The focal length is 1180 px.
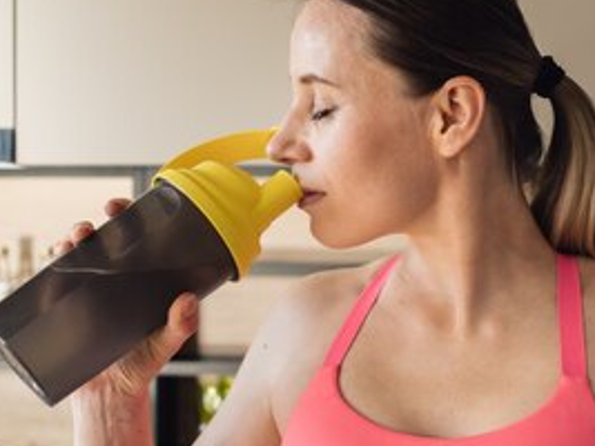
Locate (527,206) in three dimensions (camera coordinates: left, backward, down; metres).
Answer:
(-0.23, -1.16, -0.02)

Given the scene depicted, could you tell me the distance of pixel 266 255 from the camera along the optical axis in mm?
1951

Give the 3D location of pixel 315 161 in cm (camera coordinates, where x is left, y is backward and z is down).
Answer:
(-2, -104, -5)

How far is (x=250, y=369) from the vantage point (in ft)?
3.86

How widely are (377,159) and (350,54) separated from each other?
0.32 ft

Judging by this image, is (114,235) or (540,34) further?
(540,34)

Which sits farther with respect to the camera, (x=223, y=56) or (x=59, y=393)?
(x=223, y=56)

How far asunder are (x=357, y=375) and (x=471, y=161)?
226 mm

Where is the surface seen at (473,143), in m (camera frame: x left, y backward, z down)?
(-0.16, -1.09, -0.07)

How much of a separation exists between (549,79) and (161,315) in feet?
1.41

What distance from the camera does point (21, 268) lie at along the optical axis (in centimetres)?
204

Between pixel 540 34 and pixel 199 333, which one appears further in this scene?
pixel 199 333

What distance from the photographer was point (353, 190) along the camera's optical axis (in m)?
1.04

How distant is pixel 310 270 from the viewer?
1.86 metres

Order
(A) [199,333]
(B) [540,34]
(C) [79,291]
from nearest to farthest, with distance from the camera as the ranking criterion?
1. (C) [79,291]
2. (B) [540,34]
3. (A) [199,333]

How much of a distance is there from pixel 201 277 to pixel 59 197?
1.08 metres

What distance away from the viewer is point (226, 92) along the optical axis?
1576mm

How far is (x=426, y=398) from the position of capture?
106 cm

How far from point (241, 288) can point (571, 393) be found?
102 centimetres

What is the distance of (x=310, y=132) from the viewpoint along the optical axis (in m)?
1.04

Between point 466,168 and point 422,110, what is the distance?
0.08 meters

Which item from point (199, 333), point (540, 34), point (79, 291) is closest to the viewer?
point (79, 291)

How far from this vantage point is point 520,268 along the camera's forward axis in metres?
1.12
